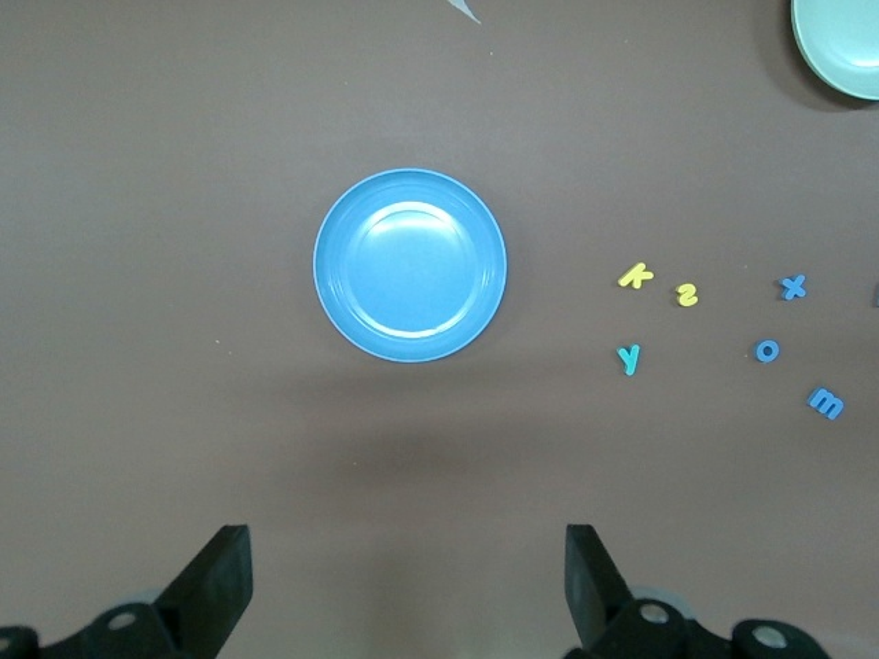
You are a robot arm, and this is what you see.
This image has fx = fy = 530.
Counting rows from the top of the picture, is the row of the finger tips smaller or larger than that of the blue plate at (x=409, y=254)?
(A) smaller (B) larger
(B)
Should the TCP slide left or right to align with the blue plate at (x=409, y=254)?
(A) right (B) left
(B)
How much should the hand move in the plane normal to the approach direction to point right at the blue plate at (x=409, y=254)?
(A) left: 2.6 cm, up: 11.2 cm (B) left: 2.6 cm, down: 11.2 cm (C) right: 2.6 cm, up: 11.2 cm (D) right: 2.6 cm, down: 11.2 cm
(A)
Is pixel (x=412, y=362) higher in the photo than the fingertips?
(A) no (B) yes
(B)
